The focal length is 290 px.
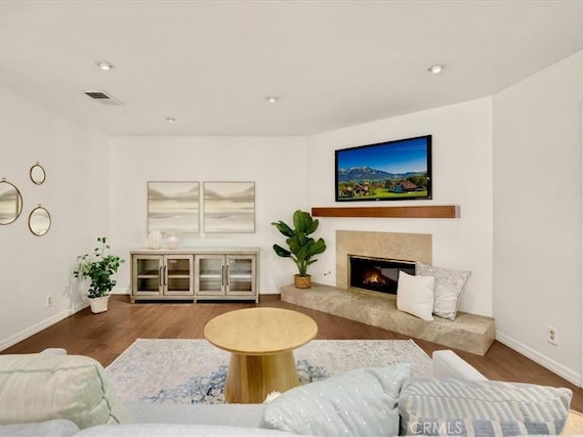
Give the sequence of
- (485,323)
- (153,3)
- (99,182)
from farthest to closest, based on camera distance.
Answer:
1. (99,182)
2. (485,323)
3. (153,3)

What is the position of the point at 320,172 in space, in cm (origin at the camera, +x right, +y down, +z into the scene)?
(43, -69, 431)

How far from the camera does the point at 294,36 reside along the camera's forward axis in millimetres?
1939

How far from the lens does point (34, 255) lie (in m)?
3.11

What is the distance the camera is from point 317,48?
208 cm

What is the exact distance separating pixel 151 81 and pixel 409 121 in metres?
2.80

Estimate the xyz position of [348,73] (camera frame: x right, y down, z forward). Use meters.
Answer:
(0.49, -1.24, 2.44)

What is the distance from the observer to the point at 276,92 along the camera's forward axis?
9.33ft

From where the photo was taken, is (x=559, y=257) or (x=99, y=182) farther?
(x=99, y=182)

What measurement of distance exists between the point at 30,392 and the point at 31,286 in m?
3.17

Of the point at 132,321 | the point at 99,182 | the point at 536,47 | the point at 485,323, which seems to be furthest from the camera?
the point at 99,182

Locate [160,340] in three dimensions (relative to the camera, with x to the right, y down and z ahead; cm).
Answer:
(-132, 122, 291)

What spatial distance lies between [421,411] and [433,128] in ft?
10.5

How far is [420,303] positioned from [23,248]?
161 inches

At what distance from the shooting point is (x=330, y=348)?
8.89 ft

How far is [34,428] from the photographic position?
2.11ft

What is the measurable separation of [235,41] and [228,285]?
311 cm

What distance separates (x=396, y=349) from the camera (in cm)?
267

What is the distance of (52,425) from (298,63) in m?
2.44

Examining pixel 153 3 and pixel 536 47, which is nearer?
pixel 153 3

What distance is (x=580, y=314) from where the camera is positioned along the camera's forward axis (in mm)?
2116

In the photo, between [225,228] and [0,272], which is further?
[225,228]

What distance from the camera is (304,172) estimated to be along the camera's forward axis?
4.51m
